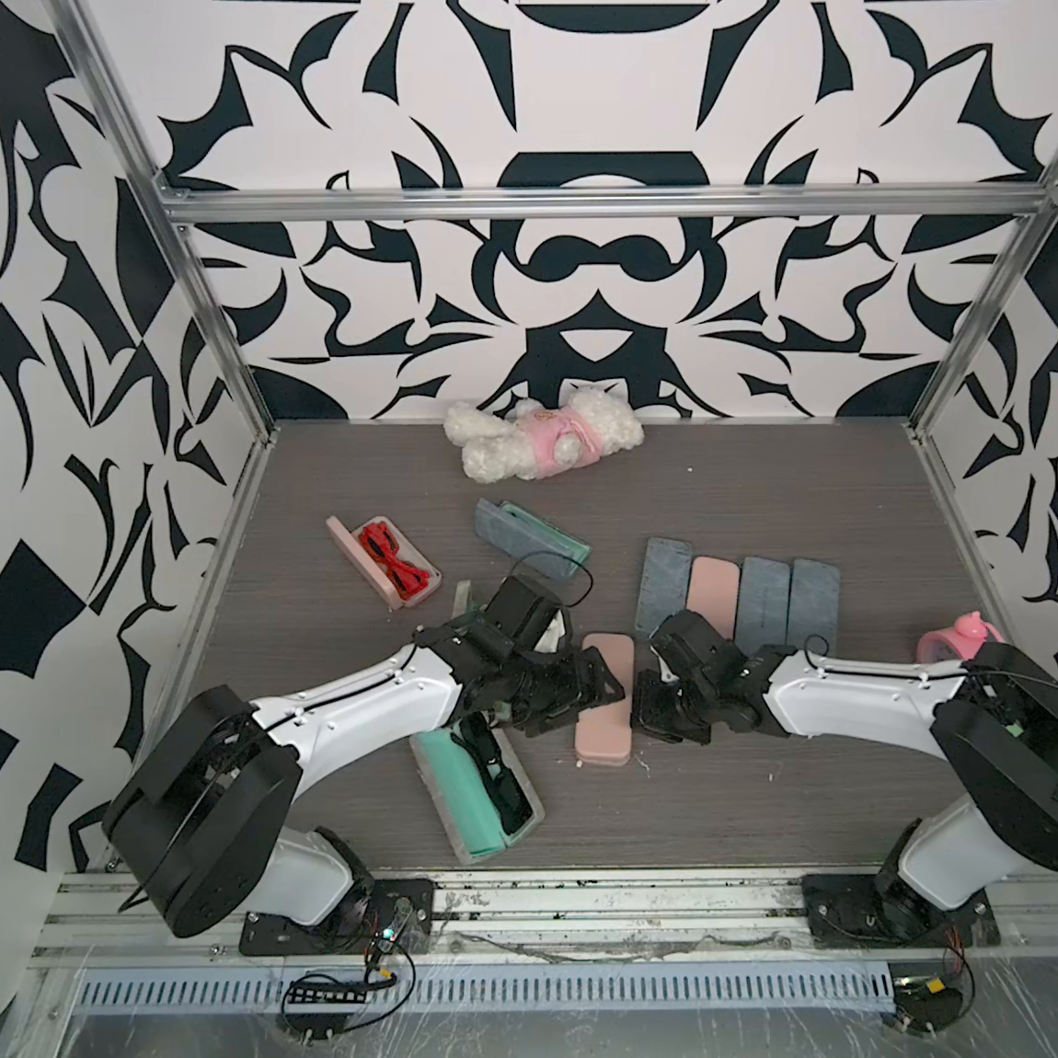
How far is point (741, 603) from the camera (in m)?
0.97
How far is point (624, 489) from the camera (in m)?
1.13
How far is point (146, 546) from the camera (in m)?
0.94
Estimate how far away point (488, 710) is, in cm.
65.9
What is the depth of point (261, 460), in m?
1.23
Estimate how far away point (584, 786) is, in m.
0.85
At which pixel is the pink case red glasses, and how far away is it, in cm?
(403, 576), 101.7 cm
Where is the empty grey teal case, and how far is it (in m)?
(537, 542), 0.974 m
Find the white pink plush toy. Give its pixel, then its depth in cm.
(532, 440), 107.8 cm
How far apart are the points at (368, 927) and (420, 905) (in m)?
0.06
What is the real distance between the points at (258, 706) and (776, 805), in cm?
63.1
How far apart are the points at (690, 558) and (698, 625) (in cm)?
30.1
